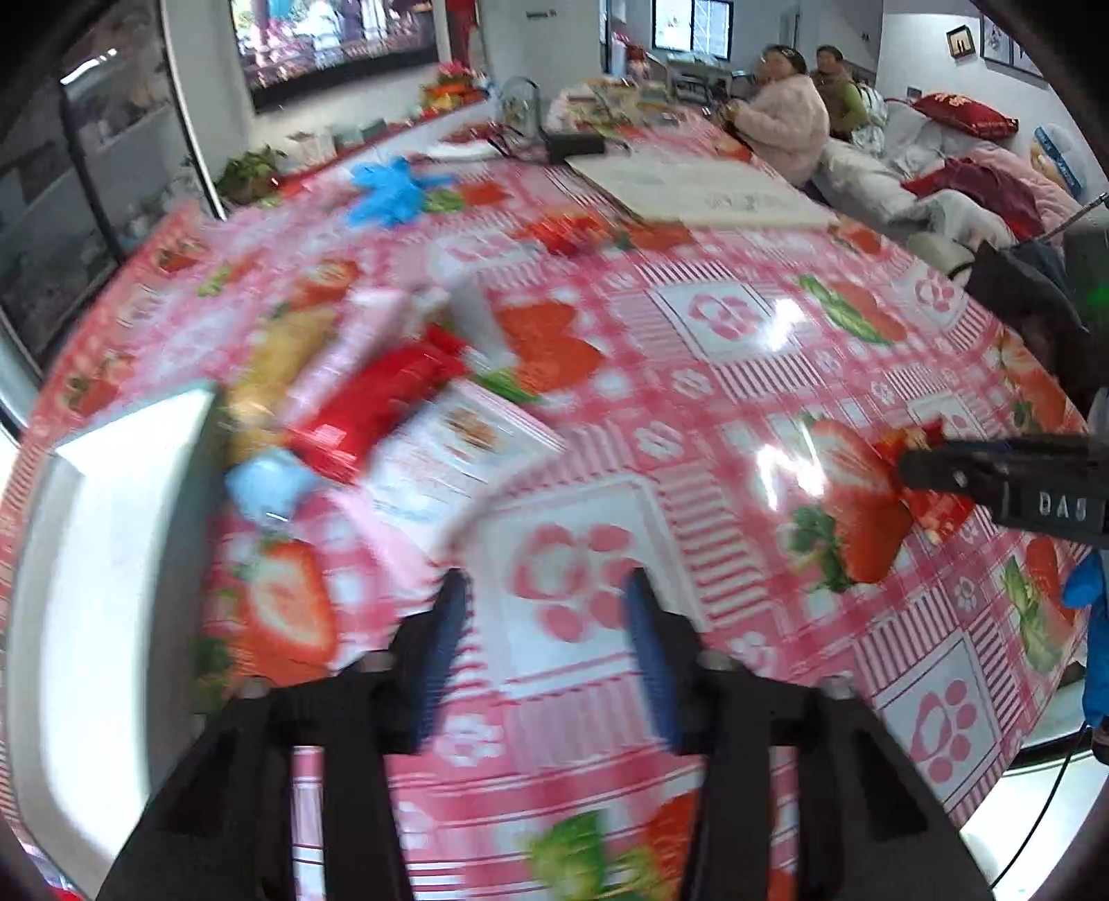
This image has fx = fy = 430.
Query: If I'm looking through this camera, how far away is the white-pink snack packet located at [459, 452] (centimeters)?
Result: The depth is 14.9 centimeters.
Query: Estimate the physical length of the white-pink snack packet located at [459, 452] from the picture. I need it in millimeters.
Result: It's 76 millimeters long.
